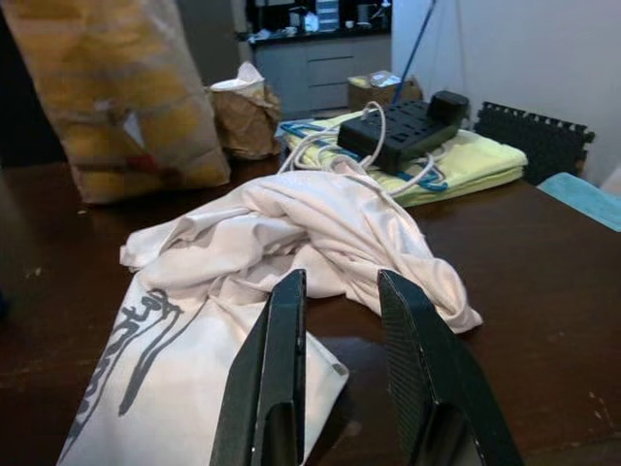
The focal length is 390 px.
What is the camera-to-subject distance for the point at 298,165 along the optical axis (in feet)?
1.731

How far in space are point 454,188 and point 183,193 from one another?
13.57 inches

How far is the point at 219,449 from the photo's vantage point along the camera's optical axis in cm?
6.1

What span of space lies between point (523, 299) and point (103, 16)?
0.461 meters

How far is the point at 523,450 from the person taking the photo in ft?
0.644

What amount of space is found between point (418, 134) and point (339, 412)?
1.172ft

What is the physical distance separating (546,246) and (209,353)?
0.296 meters

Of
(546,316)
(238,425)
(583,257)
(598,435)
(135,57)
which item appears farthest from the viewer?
(135,57)

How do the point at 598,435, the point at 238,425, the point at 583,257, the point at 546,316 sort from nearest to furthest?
1. the point at 238,425
2. the point at 598,435
3. the point at 546,316
4. the point at 583,257

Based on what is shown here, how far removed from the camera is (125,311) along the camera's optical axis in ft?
0.917

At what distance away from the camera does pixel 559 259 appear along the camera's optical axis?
1.082ft

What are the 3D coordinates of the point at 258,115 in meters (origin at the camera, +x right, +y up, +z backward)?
(-0.081, 0.173, -0.593)

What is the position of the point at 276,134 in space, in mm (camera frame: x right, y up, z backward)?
(-59, 157, -646)

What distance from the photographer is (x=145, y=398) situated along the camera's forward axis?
22.0cm

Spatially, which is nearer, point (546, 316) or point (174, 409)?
point (174, 409)

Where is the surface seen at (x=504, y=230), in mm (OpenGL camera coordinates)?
(183, 0, -379)

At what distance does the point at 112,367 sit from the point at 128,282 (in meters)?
0.129

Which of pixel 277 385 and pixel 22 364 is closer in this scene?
pixel 277 385

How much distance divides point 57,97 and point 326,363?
0.414 m

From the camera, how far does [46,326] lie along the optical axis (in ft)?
1.017

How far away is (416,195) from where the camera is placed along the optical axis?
436 mm

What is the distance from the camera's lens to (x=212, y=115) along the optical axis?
20.83 inches

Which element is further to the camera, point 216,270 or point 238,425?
point 216,270
